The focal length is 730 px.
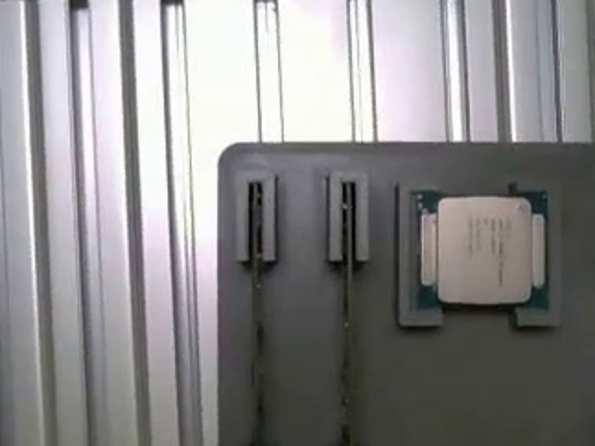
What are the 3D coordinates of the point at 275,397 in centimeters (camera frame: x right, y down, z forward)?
(-0.9, 7.2, 29.5)

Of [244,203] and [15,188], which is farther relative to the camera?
[15,188]

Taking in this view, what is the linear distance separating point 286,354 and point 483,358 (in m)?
0.081

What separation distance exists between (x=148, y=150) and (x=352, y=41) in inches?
3.91

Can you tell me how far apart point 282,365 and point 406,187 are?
0.088 metres

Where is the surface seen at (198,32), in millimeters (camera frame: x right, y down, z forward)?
(-43, -81, 315)

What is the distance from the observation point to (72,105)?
0.313 m

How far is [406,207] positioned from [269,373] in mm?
87

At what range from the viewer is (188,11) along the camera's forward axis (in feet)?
1.035

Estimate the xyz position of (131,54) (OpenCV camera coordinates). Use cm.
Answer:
(-7.2, -7.2, 31.8)

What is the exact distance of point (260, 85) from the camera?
316 mm

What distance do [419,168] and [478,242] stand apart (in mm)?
40

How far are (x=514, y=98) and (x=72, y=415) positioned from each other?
232 mm

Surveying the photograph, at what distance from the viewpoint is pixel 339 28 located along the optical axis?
31.6cm

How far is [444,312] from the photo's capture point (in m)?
0.299

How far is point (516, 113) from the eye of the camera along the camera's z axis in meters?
0.313

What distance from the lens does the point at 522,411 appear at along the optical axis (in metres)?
0.296

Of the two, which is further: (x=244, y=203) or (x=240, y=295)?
(x=240, y=295)

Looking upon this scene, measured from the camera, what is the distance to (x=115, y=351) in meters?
0.305

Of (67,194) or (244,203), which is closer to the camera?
(244,203)

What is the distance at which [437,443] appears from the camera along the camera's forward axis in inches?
11.61
